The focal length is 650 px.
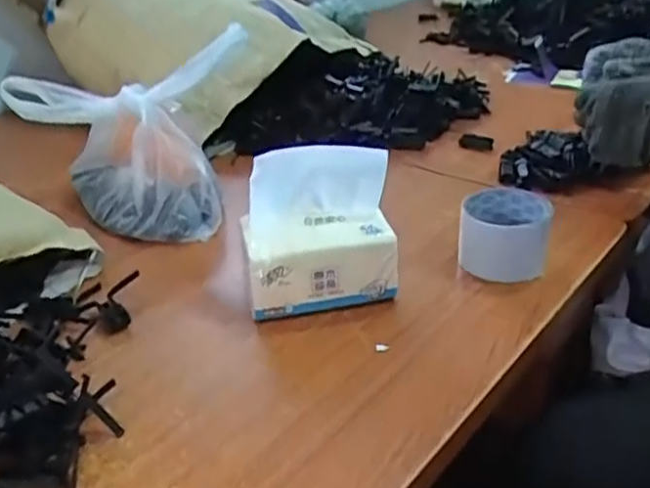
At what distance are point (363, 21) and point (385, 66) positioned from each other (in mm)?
280

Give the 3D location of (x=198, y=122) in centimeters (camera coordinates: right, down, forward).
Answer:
(-18.2, -17.5, 93.9)

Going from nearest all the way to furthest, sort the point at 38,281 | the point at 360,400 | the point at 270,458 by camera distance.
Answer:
the point at 270,458 → the point at 360,400 → the point at 38,281

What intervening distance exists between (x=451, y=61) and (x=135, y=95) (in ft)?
3.025

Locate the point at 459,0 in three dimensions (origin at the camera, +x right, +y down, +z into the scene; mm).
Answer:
(383, -692, 1854)

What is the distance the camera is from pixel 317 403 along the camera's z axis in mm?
498

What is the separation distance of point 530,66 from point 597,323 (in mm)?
623

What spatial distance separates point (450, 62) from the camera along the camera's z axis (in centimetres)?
146.7

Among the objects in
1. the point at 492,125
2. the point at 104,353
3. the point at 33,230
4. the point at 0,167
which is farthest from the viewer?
the point at 492,125

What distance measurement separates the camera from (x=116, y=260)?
665 mm

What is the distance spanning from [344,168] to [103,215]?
0.330m

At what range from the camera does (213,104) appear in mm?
911

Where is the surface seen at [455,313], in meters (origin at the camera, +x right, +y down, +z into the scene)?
(0.116, 0.061, 0.582)

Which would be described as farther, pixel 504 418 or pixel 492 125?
pixel 492 125

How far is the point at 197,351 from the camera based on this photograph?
55.1 centimetres

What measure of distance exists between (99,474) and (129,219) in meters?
0.340

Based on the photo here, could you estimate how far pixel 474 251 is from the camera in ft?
2.090

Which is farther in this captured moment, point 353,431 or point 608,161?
point 608,161

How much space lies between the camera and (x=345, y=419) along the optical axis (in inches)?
19.19

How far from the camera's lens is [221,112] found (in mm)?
908

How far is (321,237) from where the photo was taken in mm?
585

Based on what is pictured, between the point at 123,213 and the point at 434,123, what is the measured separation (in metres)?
0.465

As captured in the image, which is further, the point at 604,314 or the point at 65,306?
the point at 604,314
